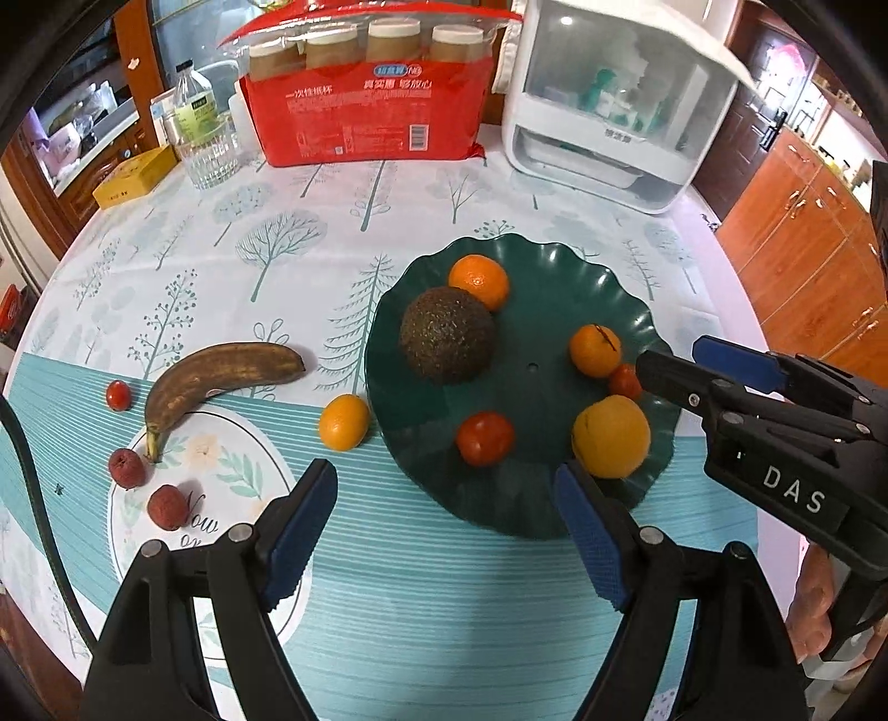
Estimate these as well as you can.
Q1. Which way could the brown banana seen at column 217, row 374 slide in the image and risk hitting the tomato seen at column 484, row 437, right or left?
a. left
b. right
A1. b

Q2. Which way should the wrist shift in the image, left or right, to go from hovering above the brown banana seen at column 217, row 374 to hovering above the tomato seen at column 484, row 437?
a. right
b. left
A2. a

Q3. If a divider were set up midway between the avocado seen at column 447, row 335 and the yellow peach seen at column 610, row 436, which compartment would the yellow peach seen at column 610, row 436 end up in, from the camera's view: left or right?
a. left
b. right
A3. b

